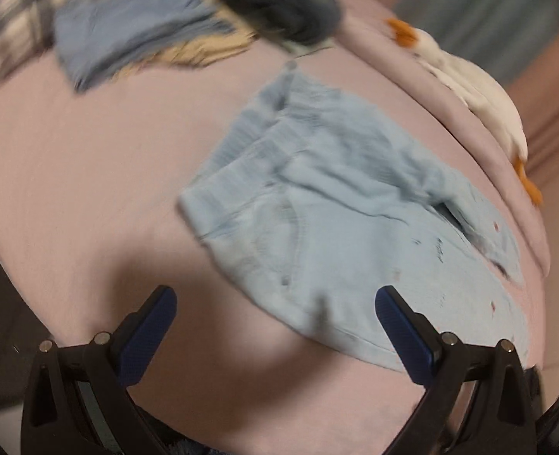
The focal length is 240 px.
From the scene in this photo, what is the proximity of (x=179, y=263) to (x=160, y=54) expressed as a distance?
0.233 m

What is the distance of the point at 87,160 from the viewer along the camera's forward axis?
131mm

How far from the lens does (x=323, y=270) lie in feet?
0.535

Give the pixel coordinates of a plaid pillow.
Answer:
(3,32)

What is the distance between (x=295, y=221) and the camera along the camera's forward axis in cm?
17.0

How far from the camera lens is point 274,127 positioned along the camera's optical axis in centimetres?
18.3

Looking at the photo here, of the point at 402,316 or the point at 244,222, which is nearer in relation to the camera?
the point at 402,316

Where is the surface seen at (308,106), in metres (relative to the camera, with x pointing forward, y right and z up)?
(0.208, 0.028, 0.117)

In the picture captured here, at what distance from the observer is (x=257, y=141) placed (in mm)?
172

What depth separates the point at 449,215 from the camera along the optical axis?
0.856 ft

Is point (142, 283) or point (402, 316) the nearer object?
point (402, 316)

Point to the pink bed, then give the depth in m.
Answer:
(85, 199), 0.121 m

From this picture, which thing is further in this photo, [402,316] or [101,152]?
[101,152]

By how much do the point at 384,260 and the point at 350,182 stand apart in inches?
2.97

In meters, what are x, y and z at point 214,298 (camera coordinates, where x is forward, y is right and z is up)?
(0.134, -0.038, -0.042)

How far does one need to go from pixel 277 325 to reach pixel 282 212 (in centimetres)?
7.8

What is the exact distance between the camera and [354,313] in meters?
0.158

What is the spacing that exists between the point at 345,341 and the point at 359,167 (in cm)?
15.6

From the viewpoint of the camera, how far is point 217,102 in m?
0.200
